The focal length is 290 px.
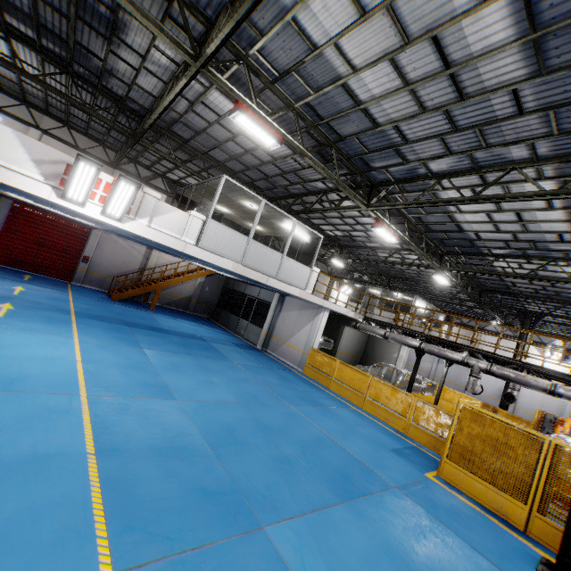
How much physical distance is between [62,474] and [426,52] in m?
9.85

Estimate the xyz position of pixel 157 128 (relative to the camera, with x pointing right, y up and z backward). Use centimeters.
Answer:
(-599, 737, -1336)

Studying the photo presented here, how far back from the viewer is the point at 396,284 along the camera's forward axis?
30312 millimetres

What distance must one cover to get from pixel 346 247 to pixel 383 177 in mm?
11201

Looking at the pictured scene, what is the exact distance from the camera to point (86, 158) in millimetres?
7488

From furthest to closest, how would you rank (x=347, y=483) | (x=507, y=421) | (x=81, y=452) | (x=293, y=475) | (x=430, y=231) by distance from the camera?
(x=430, y=231) → (x=507, y=421) → (x=347, y=483) → (x=293, y=475) → (x=81, y=452)

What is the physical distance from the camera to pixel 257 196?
12.1 meters

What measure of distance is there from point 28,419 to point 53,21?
11711 mm

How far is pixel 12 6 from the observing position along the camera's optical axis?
8.81 metres

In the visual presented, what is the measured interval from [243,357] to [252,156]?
31.9 feet

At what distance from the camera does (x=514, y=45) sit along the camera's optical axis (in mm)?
5293

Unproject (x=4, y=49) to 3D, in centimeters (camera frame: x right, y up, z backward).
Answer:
(-1126, 947, -1145)

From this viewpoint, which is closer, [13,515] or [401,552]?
[13,515]

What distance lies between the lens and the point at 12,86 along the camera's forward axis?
14.6 meters

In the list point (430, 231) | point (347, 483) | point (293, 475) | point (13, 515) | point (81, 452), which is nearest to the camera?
point (13, 515)

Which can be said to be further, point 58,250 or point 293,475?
point 58,250

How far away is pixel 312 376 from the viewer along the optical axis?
15.1 metres

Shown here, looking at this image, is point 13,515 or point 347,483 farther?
point 347,483

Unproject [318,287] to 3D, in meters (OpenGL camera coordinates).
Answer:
(3.79, -0.25, -32.38)

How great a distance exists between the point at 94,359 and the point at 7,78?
15.6 metres

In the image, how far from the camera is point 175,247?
10.4 metres

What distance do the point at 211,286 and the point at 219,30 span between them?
19.9 metres

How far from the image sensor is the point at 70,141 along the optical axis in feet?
57.1
